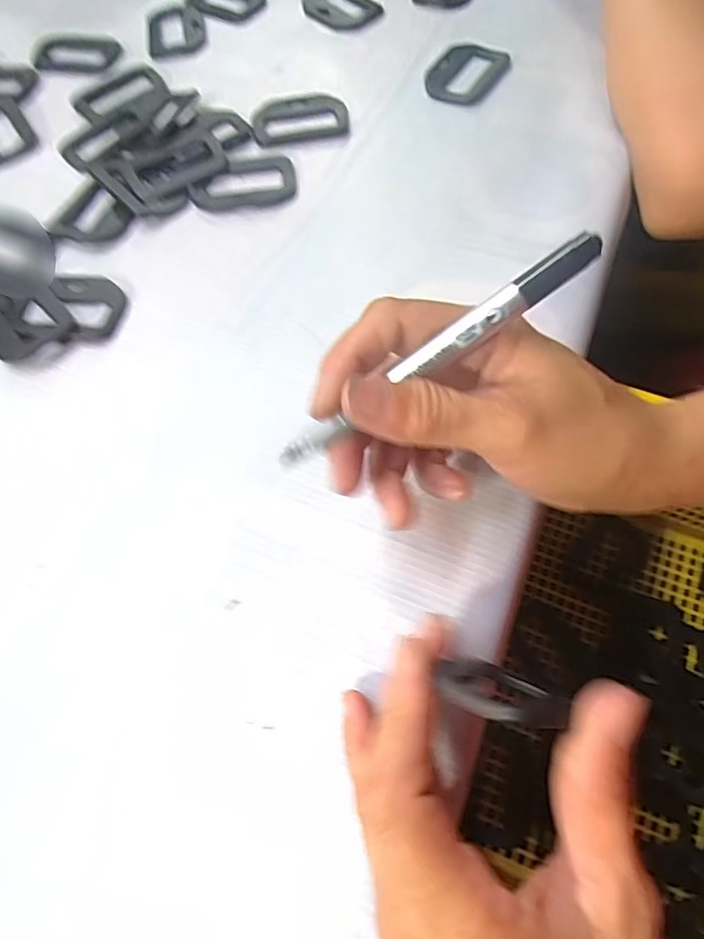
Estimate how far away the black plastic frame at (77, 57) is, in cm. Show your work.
Edge pixels: (33, 54), (121, 54)
True size parallel to the image plane ≈ 6.6 cm
Size in the image = 121 - 33 = 88 px
Focal length ≈ 570 px
Distance from the camera = focal length * true size / size in the image = 570 * 6.6 / 88 = 42.8 cm
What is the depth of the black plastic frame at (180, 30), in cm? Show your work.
Edge pixels: (147, 31), (206, 31)
True size parallel to the image plane ≈ 4.4 cm
Size in the image = 206 - 147 = 59 px
Distance from the camera = focal length * true size / size in the image = 570 * 4.4 / 59 = 42.5 cm
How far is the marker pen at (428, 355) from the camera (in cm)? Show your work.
Edge pixels: (282, 465), (601, 238)
True size parallel to the image plane ≈ 12.9 cm
Size in the image = sqrt((601 - 282)^2 + (465 - 238)^2) = 392 px
Distance from the camera = focal length * true size / size in the image = 570 * 12.9 / 392 = 18.8 cm
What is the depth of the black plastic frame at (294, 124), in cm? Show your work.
Edge pixels: (251, 125), (348, 114)
True size parallel to the image plane ≈ 6.3 cm
Size in the image = sqrt((348 - 251)^2 + (125 - 114)^2) = 98 px
Distance from the camera = focal length * true size / size in the image = 570 * 6.3 / 98 = 36.6 cm
